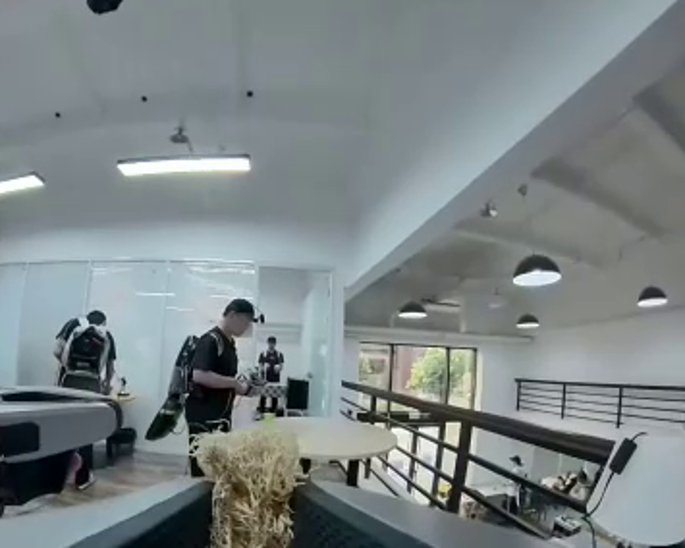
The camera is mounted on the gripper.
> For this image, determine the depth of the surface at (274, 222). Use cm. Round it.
approx. 361 cm
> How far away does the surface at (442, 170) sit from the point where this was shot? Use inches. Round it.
approx. 73 in
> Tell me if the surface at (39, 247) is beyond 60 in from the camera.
yes
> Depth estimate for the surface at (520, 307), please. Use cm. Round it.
approx. 645 cm
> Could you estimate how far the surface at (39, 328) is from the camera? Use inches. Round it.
approx. 94 in
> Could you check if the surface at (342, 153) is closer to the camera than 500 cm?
yes
